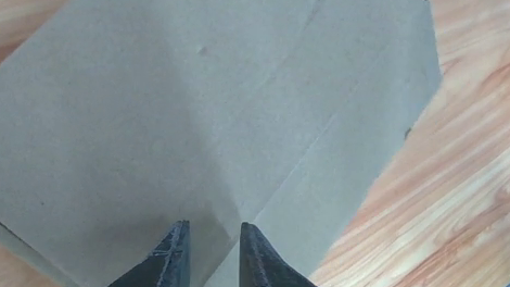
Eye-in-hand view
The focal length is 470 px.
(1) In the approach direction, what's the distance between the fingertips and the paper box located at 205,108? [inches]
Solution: 1.5 in
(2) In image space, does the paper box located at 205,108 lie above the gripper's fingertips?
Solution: yes
